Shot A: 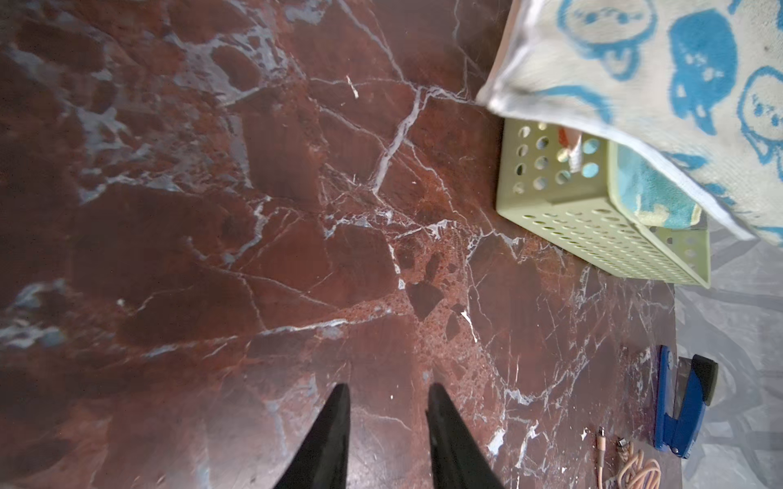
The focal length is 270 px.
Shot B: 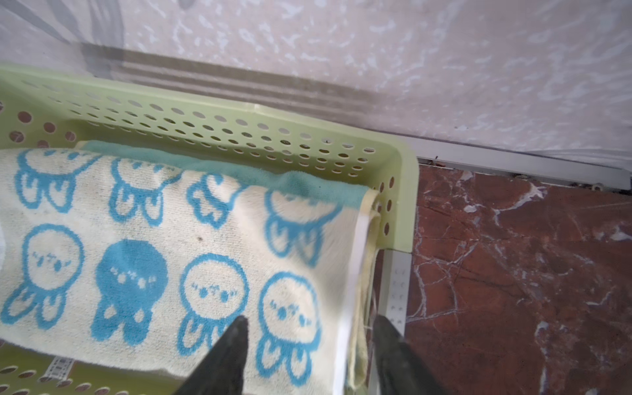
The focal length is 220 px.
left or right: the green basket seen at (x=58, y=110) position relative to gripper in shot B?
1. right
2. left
2
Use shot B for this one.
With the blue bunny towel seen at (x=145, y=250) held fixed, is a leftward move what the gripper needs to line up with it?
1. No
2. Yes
2
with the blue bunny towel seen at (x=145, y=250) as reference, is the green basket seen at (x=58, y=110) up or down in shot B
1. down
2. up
2
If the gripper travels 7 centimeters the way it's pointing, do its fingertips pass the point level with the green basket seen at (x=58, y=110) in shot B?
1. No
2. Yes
1
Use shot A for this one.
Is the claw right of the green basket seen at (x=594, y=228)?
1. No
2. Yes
1
